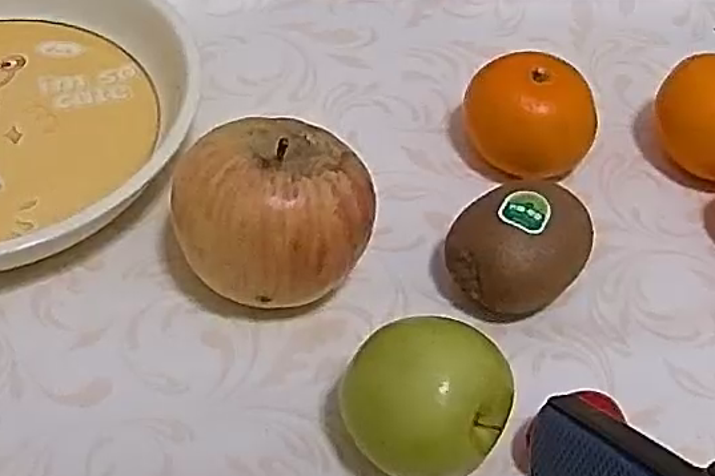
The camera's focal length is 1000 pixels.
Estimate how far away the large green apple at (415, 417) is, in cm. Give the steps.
Actual span ≈ 5.3 cm
Opposite edges: (388, 473), (463, 323)
Apparent span = √((463 − 388)² + (473 − 323)²) = 168 px
Depth = focal length × actual span ÷ apparent span = 1000 × 5.3 ÷ 168 = 31.5 cm
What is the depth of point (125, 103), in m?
0.449
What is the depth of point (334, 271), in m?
0.344
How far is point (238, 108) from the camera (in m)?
0.452
